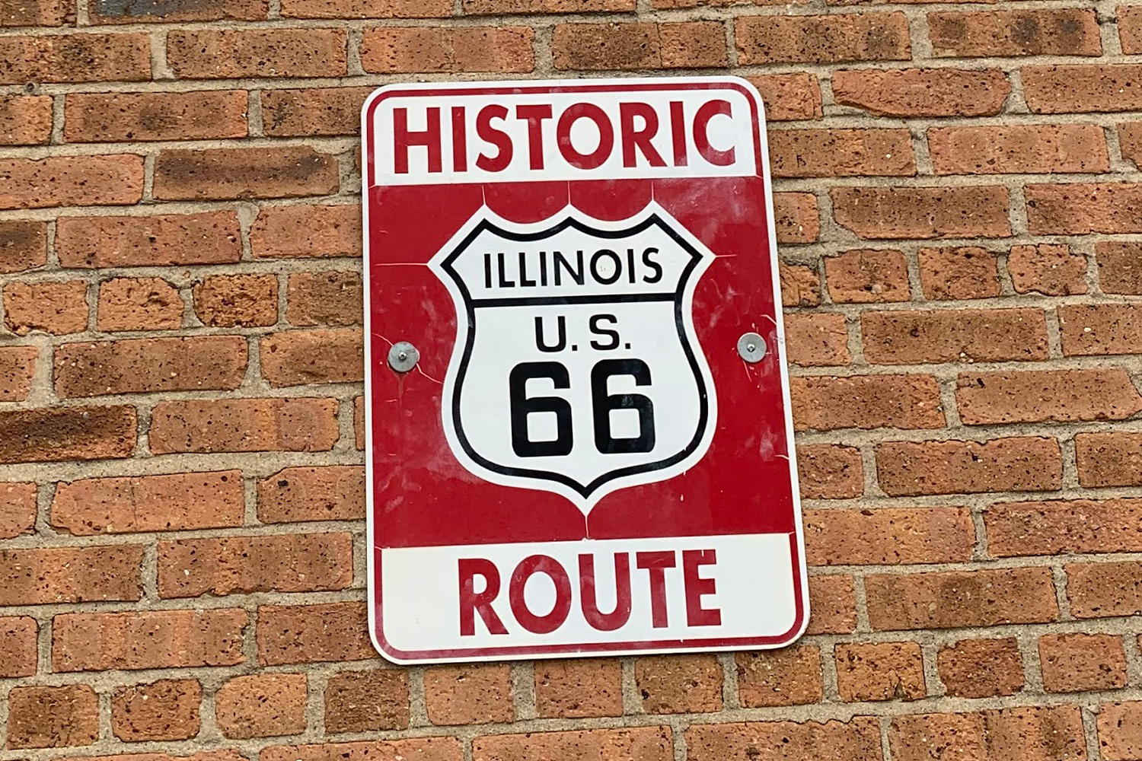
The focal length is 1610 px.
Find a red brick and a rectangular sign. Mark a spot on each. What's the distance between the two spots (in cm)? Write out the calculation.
Red brick: at (961, 598), depth ≈ 171.3 cm
Rectangular sign: at (577, 374), depth ≈ 172.6 cm
Gap across the image ≈ 47.3 cm
Depth gap = 172.6 - 171.3 = 1.3 cm
Straight-line distance = √(gap across the image² + depth gap²) = √(47.3² + 1.3²) = 47.3 cm
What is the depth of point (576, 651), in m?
1.676
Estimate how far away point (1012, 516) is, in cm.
173.4
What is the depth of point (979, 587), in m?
1.716
